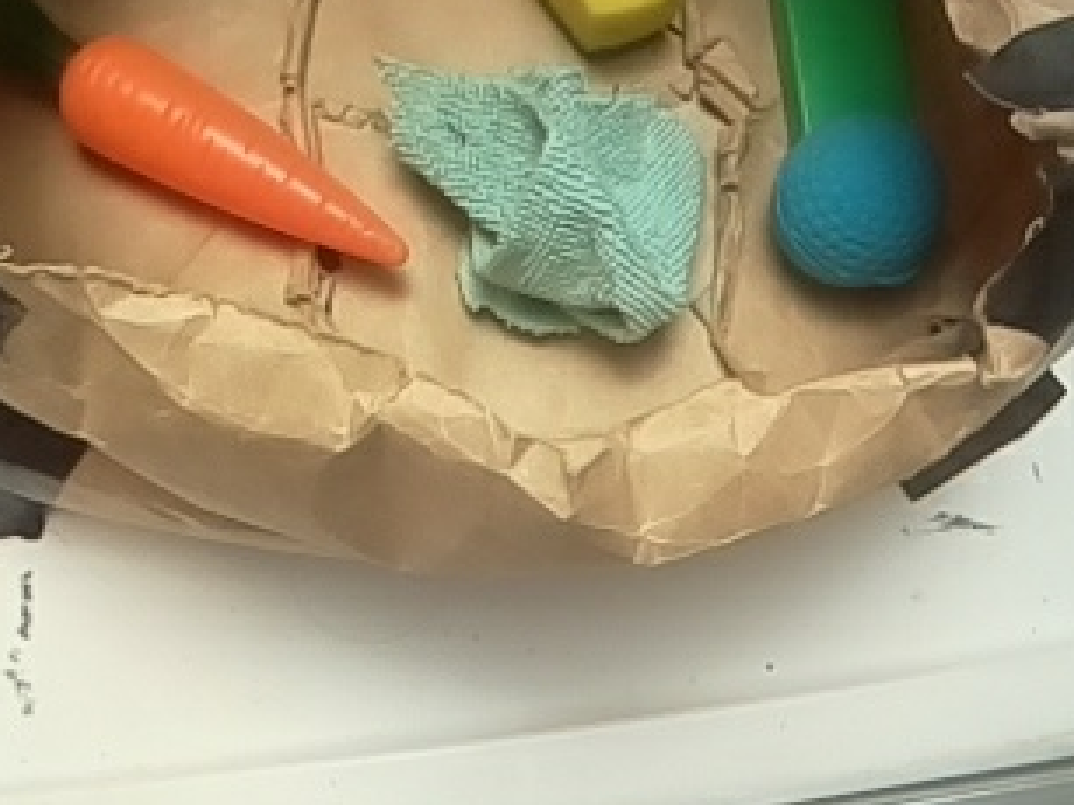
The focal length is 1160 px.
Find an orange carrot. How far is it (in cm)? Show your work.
Location: (222, 145)
Edge pixels: (162, 183), (210, 86)
Size in pixels = √((210 − 162)² + (183 − 86)²) = 108 px
Actual size ≈ 2.6 cm
Depth = focal length × actual size ÷ size in pixels = 1160 × 2.6 ÷ 108 = 27.9 cm
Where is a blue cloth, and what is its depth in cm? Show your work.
Location: (568, 197)
Edge pixels: (539, 332), (545, 66)
Size in pixels = √((545 − 539)² + (332 − 66)²) = 266 px
Actual size ≈ 6.2 cm
Depth = focal length × actual size ÷ size in pixels = 1160 × 6.2 ÷ 266 = 27.0 cm
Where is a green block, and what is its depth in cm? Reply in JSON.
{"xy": [841, 12], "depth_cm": 28.3}
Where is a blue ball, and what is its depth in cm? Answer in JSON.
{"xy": [862, 197], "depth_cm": 26.4}
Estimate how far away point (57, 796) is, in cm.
29.0
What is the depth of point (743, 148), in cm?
29.3
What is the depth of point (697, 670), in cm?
29.1
